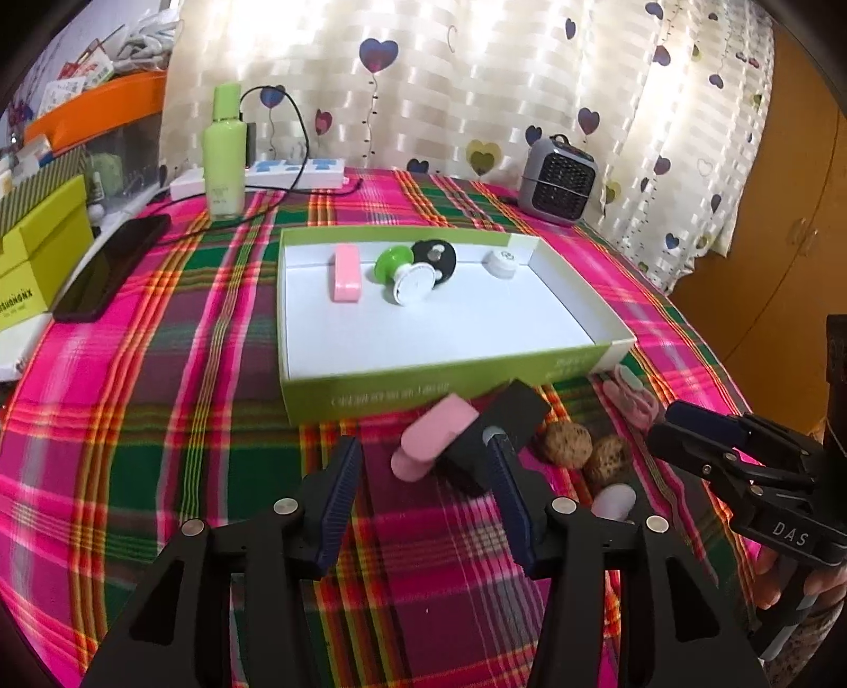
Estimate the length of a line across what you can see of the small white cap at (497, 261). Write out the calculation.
Real size ≈ 3.1 cm
Endpoints: (486, 254), (515, 272)
Size in the image = sqrt((515 - 486)^2 + (272 - 254)^2) = 34 px
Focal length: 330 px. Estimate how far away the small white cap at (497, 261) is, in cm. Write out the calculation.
Depth = focal length * real size / size in the image = 330 * 3.1 / 34 = 30.1 cm
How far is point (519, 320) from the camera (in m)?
0.248
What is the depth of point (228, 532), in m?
0.065
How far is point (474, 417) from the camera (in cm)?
15.2
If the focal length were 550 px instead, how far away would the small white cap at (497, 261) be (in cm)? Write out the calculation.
Depth = focal length * real size / size in the image = 550 * 3.1 / 34 = 50.1 cm
